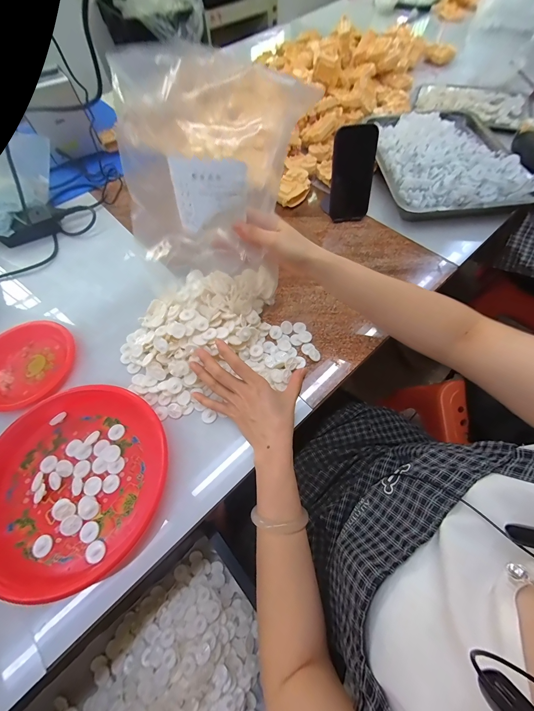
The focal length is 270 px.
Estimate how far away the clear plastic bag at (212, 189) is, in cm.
34.0
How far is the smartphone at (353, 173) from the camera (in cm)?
53.0
